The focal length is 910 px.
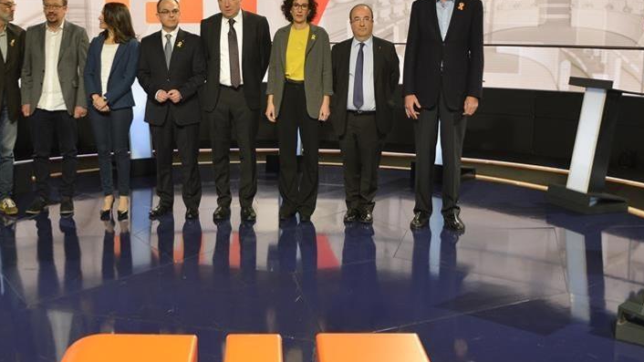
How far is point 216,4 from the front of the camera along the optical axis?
10182 mm

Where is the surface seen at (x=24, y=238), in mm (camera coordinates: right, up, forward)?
(-2137, -410, 6393)

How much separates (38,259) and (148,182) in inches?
105

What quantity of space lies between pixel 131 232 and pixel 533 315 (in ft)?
9.87

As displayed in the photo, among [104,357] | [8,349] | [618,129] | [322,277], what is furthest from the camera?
[618,129]

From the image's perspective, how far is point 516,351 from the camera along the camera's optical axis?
4.49 metres

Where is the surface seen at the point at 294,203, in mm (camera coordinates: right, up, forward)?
(-217, -177, 7062)

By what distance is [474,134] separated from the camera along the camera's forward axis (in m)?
10.8

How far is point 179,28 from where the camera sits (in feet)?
22.2

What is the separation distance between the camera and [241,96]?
22.3 feet

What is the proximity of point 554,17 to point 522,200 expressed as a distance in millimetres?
3141

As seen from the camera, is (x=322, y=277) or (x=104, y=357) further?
(x=322, y=277)

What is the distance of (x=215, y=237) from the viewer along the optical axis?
21.4ft

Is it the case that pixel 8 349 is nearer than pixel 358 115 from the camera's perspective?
Yes

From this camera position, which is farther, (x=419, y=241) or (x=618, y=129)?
(x=618, y=129)

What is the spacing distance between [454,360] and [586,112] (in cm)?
419

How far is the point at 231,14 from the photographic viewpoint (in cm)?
669

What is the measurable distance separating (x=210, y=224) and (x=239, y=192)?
16.9 inches

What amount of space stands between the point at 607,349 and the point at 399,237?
7.52 ft

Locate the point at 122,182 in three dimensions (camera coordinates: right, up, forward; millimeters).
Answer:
(-1564, -13, 7064)

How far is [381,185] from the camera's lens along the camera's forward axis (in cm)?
849

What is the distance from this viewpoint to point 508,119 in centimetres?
1064

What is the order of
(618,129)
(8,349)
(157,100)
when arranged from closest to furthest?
(8,349)
(157,100)
(618,129)
